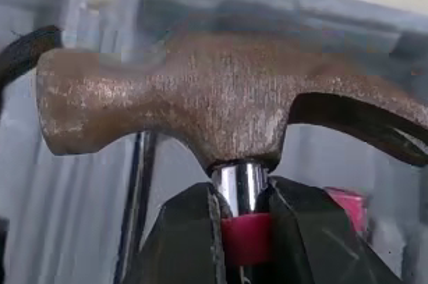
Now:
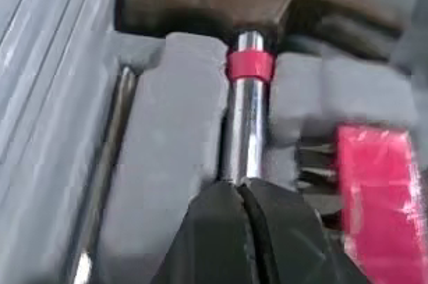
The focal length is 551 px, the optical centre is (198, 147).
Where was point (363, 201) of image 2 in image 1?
hidden
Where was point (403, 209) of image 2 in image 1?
hidden
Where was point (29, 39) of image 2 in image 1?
hidden
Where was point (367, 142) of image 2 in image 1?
hidden
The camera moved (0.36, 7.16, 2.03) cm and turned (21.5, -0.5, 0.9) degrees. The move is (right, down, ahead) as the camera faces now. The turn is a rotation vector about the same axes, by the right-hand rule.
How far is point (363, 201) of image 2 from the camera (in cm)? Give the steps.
Match in image 1: hidden, so can't triangulate
Estimated depth ~ 10.3 cm
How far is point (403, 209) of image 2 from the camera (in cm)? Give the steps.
Match in image 1: hidden, so can't triangulate
Estimated depth ~ 10.3 cm
